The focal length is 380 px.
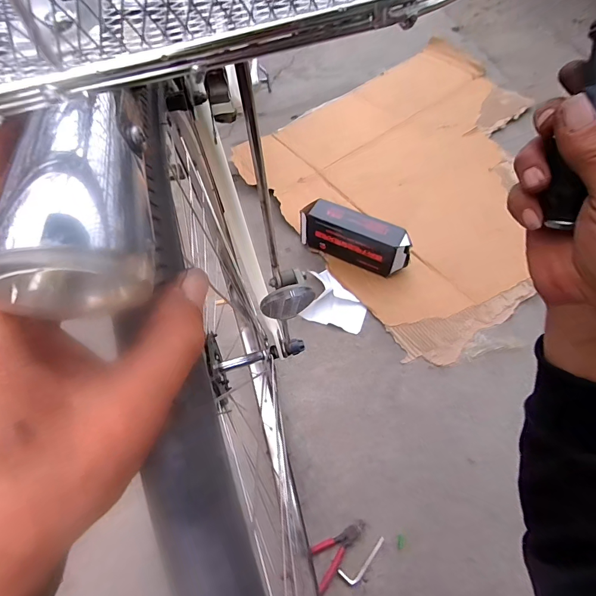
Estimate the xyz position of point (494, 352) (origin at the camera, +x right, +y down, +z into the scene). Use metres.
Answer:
(0.389, 0.103, 0.770)

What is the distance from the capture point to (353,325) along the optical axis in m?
0.83

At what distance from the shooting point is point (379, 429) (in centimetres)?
73.8

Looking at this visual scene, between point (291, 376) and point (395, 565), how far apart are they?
13.44 inches

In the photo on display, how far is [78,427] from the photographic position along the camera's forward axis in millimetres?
116

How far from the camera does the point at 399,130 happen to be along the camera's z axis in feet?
3.71

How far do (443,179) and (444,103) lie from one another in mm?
211

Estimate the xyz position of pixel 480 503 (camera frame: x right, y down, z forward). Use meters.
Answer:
(0.296, 0.329, 0.654)

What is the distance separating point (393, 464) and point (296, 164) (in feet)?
2.63

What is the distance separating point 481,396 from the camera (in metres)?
0.75

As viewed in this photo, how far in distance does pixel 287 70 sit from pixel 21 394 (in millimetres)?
1488

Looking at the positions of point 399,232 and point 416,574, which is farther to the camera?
point 399,232

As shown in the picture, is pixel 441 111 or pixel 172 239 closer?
pixel 172 239

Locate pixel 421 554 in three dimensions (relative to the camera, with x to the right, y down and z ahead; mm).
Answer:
(194, 399, 638)

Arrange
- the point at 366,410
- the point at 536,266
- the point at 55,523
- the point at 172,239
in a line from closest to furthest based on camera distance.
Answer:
the point at 55,523, the point at 172,239, the point at 536,266, the point at 366,410

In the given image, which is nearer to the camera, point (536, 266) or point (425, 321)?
point (536, 266)

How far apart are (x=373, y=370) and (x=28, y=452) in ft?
2.38

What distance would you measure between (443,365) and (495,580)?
33.4cm

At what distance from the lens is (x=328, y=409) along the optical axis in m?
0.75

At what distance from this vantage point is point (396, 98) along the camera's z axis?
1.10 meters

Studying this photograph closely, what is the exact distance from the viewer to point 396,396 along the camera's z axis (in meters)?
0.76

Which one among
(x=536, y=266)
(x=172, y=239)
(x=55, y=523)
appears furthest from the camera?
(x=536, y=266)

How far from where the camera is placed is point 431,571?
0.63 meters
